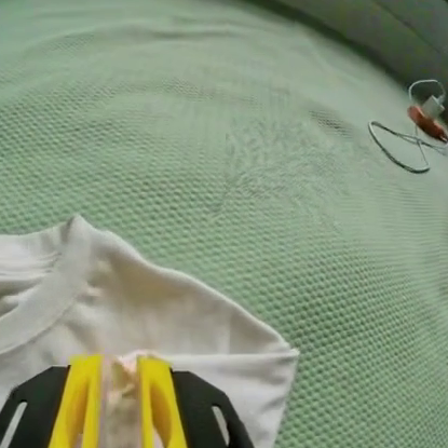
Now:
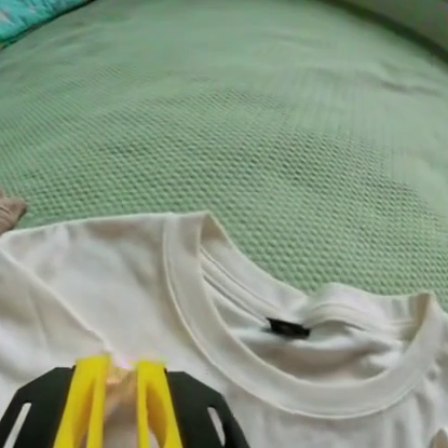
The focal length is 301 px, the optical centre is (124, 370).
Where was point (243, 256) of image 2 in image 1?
out of view
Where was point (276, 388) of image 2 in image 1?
out of view
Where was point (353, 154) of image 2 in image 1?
[56, 107]
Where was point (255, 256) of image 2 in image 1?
out of view
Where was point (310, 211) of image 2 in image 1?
out of view
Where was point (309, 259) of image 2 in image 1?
out of view
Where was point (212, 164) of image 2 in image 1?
out of view
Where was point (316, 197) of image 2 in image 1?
out of view
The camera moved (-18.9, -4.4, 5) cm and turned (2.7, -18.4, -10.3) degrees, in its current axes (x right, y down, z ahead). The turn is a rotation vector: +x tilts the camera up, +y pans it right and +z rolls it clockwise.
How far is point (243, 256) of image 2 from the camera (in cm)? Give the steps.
In image 1: out of view, so can't triangulate
Estimated depth ≈ 22.1 cm
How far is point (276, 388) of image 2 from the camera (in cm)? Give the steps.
In image 1: out of view, so can't triangulate
Estimated depth ≈ 19.5 cm
